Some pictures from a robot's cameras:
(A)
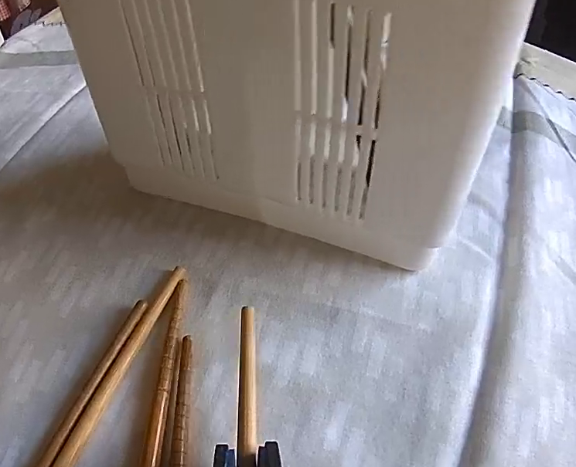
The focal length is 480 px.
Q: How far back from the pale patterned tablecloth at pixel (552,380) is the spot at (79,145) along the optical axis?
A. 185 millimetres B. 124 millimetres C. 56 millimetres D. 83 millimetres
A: D
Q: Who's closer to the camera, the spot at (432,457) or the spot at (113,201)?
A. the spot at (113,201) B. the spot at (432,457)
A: B
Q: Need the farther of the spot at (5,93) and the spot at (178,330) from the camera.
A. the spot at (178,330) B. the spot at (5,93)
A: B
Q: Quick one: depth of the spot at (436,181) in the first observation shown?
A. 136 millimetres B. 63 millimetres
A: A
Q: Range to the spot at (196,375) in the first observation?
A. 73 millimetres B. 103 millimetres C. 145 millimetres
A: C
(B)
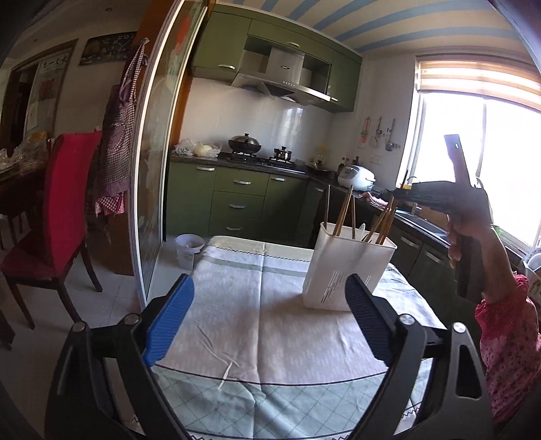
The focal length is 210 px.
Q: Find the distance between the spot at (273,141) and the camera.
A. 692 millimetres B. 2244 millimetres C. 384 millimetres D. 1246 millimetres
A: B
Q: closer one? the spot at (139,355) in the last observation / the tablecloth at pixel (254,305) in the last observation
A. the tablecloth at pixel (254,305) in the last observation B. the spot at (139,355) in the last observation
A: B
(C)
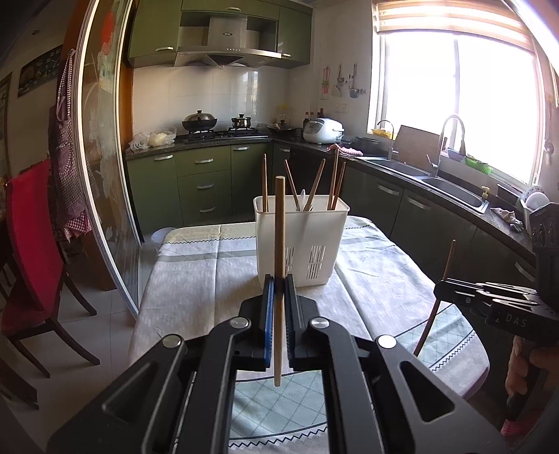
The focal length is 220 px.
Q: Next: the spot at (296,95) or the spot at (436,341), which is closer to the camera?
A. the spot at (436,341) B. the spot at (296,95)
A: A
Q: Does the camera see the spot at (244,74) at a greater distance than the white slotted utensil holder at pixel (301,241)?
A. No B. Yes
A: B
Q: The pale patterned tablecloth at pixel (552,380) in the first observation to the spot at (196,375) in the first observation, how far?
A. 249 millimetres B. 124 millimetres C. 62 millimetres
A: B
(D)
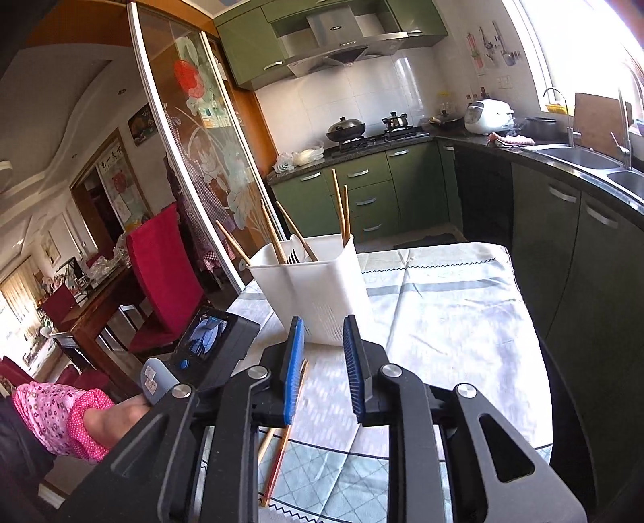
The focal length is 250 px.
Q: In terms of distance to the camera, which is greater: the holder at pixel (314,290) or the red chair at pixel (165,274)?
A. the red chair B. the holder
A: A
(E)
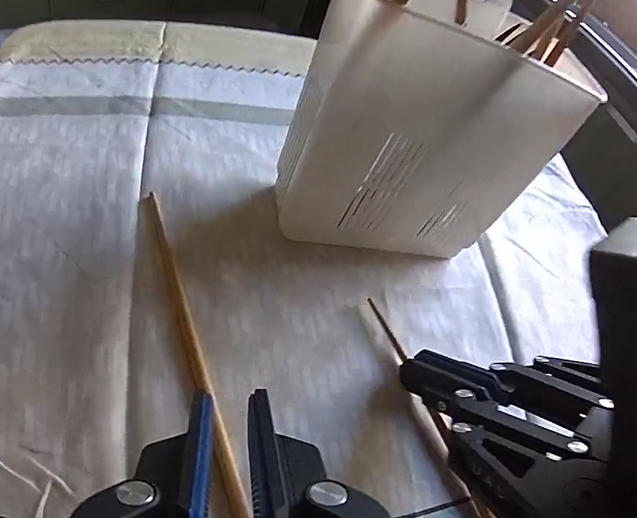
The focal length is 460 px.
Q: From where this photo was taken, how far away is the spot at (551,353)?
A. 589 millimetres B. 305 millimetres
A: B
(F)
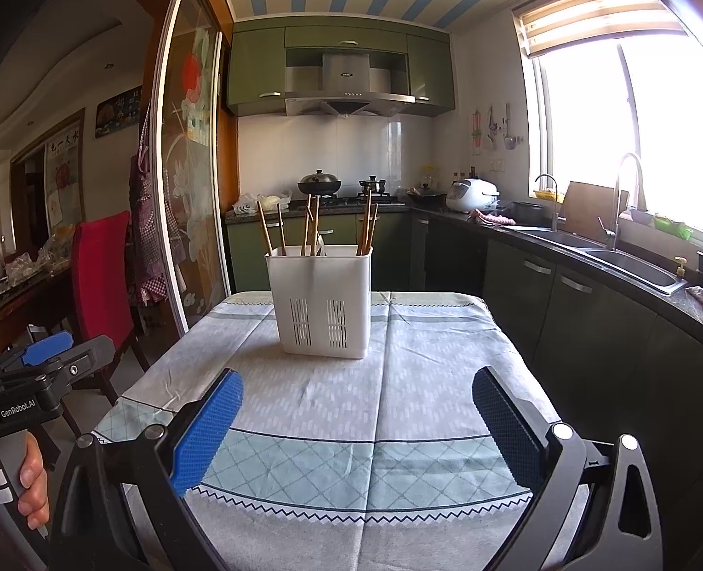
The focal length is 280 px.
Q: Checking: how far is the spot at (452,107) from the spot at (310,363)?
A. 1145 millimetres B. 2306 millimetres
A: B
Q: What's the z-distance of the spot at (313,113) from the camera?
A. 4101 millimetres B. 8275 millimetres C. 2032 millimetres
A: C
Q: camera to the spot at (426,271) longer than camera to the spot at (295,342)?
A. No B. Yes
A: B
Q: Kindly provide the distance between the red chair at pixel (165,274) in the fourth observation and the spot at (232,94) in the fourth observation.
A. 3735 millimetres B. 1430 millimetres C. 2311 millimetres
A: B
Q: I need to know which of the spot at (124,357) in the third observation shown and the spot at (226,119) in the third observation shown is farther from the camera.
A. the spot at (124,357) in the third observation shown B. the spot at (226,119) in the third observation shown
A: B
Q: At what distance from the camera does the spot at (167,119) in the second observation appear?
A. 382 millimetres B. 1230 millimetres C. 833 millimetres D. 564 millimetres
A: B
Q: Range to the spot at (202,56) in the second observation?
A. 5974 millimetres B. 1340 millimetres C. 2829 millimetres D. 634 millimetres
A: B
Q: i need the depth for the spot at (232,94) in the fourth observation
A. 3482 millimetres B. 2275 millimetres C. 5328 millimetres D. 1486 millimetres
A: D
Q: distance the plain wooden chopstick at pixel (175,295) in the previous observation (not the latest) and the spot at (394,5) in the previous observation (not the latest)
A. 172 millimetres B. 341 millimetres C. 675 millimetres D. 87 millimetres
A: A
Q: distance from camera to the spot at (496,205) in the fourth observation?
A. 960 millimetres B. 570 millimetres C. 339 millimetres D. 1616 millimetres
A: A
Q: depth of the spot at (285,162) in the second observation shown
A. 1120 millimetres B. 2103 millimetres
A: B
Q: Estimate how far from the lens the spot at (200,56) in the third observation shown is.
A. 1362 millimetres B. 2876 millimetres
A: A
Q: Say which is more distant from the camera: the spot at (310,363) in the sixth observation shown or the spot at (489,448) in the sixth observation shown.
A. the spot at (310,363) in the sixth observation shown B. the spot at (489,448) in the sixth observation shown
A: A
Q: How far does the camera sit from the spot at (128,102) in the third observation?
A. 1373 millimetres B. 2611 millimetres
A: A
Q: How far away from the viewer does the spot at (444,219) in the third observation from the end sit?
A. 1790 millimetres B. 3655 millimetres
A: A
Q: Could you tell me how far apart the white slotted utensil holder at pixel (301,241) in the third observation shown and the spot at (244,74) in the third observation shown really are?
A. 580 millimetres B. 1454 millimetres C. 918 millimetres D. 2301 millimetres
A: D
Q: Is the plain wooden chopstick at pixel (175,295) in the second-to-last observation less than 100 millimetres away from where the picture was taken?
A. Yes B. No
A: B
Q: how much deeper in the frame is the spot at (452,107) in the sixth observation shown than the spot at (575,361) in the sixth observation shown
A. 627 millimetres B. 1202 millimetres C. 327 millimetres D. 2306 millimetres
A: B
